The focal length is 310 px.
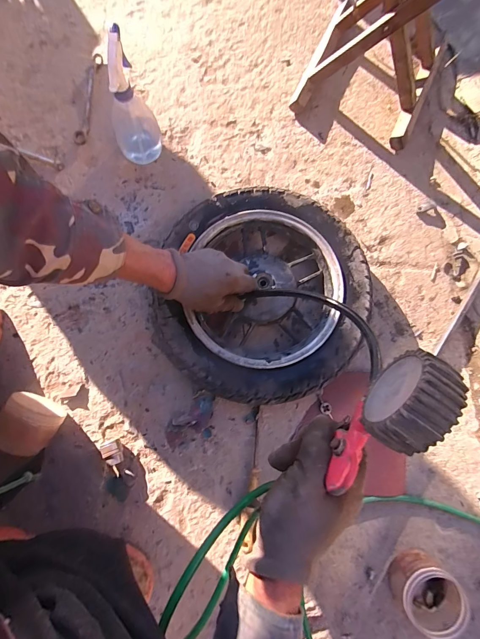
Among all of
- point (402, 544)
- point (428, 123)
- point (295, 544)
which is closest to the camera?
point (295, 544)

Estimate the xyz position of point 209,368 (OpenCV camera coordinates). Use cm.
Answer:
(-4.9, 7.8, 49.7)

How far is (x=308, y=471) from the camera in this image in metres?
0.254

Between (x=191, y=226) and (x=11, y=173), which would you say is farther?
(x=191, y=226)

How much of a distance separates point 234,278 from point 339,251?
0.208 m

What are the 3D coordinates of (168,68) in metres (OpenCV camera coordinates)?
(-0.153, -0.540, 0.672)

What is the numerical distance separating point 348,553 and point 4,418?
1.836 ft

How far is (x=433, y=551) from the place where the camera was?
0.490 metres

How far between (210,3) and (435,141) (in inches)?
23.01

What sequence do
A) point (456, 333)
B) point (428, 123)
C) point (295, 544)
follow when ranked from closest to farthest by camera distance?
point (295, 544) → point (456, 333) → point (428, 123)

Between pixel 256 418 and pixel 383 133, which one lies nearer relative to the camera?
pixel 256 418

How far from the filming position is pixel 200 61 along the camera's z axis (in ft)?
2.194

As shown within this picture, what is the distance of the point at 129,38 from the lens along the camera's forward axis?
68.4cm

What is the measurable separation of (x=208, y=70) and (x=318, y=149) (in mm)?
296

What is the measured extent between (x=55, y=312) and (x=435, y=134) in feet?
2.672

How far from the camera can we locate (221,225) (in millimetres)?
542

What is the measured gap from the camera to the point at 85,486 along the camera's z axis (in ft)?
1.638

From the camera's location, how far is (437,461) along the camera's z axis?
20.38 inches

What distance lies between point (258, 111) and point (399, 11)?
274 mm

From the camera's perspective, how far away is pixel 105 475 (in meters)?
0.506

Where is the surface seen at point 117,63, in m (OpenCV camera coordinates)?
(-0.185, -0.387, 0.472)

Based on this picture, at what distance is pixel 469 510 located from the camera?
50.0 centimetres

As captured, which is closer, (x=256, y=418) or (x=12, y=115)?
(x=256, y=418)
